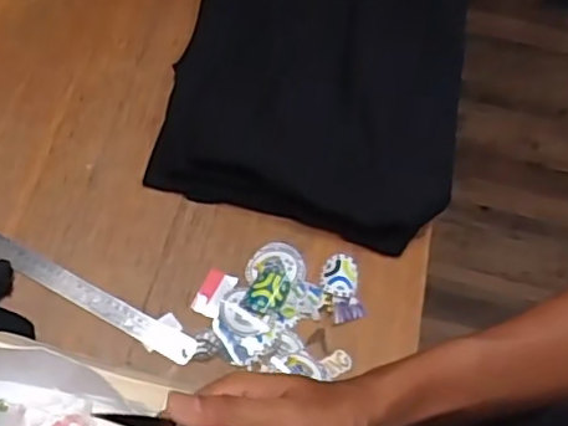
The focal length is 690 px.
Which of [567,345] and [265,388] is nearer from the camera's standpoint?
[265,388]

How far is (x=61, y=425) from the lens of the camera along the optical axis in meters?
0.515

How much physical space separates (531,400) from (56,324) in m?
0.518

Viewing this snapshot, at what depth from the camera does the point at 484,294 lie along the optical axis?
5.622 feet

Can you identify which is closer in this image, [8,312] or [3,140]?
[8,312]

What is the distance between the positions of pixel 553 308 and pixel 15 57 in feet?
2.321

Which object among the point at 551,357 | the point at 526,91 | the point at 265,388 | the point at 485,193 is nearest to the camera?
the point at 265,388

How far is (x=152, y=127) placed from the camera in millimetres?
875

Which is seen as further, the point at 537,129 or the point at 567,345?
the point at 537,129

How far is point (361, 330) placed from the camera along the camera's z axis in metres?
0.788

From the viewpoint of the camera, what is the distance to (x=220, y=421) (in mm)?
344

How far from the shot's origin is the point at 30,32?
883mm

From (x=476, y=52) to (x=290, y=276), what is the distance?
57.43 inches

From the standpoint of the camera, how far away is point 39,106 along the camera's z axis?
2.786 ft

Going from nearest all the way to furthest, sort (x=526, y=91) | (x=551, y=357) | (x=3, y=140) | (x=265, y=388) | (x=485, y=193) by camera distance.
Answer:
(x=265, y=388) → (x=551, y=357) → (x=3, y=140) → (x=485, y=193) → (x=526, y=91)

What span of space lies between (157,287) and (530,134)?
1.465m

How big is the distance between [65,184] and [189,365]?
0.876 feet

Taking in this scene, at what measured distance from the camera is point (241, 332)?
75.8cm

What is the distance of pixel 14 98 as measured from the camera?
846mm

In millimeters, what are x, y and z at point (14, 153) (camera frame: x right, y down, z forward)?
(-331, -73, 823)

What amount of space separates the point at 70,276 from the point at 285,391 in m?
0.460

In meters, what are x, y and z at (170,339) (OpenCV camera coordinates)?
(-0.125, 0.140, 0.744)

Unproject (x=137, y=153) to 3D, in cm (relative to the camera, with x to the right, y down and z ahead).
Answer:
(-18.4, -7.3, 85.3)
